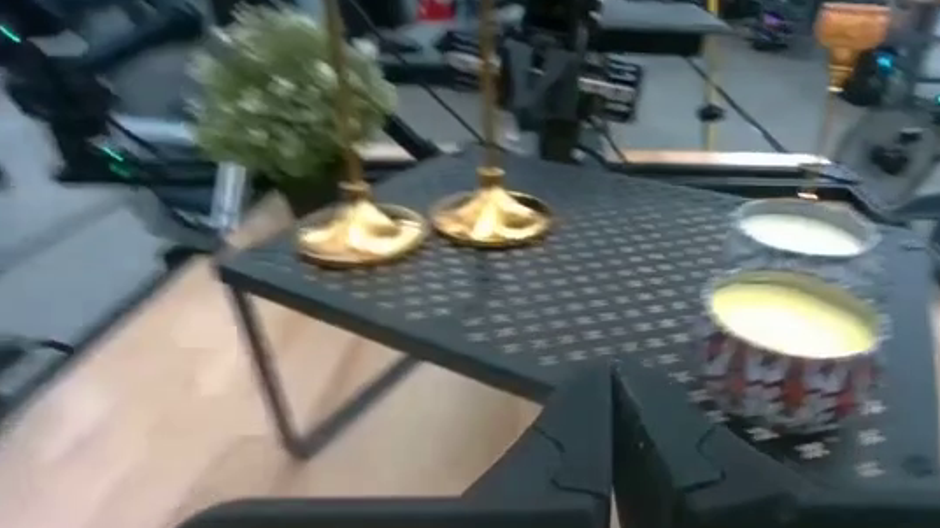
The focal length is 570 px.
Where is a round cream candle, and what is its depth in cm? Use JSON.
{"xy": [798, 234], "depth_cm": 23.8}
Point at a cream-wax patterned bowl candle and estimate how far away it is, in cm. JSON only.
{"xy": [795, 332], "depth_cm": 17.7}
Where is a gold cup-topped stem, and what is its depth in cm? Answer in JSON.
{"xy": [370, 234], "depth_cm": 28.7}
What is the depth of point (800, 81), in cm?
504.1
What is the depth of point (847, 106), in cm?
442.2
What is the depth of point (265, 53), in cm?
48.8
